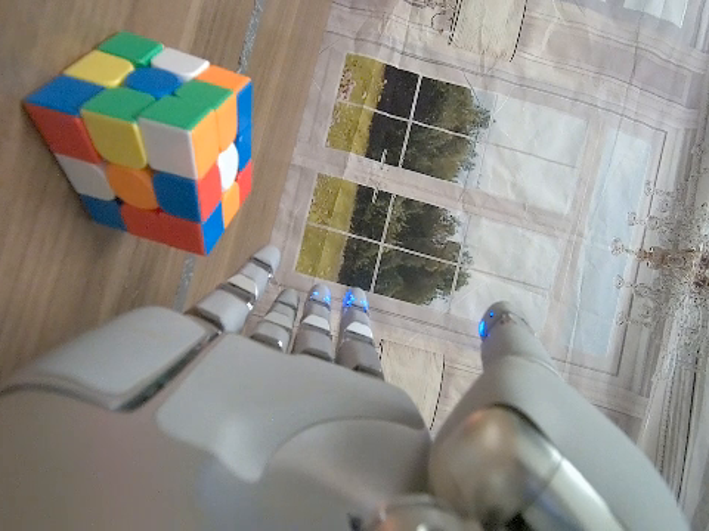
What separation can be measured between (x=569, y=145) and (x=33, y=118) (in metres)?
0.656

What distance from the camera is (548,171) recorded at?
0.550m

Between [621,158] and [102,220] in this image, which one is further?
[621,158]

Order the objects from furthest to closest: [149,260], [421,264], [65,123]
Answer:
[421,264] > [149,260] > [65,123]

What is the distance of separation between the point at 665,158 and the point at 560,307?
302 mm

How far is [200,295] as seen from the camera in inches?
11.67

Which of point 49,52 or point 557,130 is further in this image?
point 557,130

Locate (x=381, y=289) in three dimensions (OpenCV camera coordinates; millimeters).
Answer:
(44, 37, 526)

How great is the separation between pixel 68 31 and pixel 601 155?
2.238ft

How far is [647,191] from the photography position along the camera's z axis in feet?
1.857

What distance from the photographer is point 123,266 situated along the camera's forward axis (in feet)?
0.587

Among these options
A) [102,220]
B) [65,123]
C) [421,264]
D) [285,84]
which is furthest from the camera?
[421,264]

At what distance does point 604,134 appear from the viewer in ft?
1.834

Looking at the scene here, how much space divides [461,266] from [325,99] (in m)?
0.333

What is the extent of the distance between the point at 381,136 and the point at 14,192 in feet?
1.603

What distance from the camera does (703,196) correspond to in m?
0.555

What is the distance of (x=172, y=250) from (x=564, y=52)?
2.171ft

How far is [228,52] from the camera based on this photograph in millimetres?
241

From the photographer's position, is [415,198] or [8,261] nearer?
[8,261]

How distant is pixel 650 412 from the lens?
538 millimetres

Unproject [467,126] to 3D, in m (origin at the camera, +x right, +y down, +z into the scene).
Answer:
(0.185, -0.211, 0.548)

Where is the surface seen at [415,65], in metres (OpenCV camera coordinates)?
(0.101, -0.303, 0.551)

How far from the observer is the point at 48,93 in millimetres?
112
